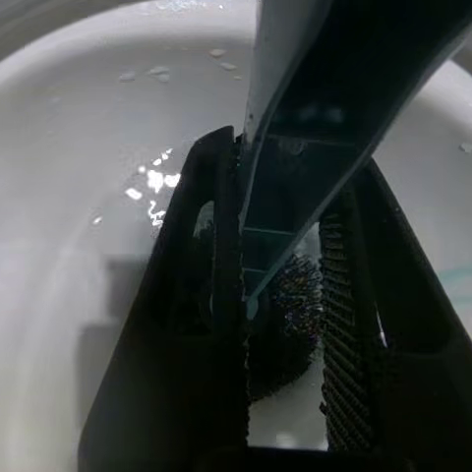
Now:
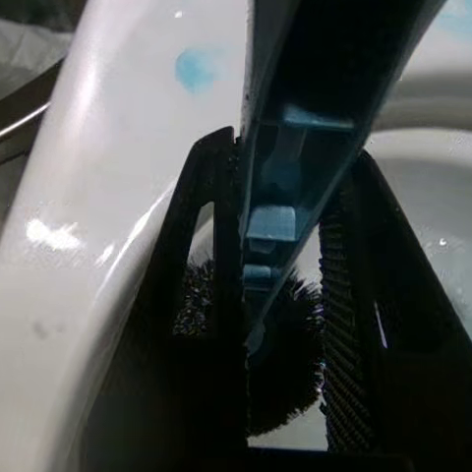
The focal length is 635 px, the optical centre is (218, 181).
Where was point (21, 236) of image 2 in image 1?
out of view
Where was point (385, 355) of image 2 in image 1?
on the gripper
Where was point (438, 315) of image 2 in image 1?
on the gripper
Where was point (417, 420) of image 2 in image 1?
on the gripper
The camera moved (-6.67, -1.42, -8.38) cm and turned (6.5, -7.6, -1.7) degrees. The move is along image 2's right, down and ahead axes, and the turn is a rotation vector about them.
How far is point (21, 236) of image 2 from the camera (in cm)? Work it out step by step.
Same point in image 1: out of view, so can't triangulate
Estimated depth ≈ 24.2 cm
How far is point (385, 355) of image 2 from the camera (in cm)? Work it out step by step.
Same point in image 1: it moves with the camera, so can't triangulate
Estimated depth ≈ 8.1 cm
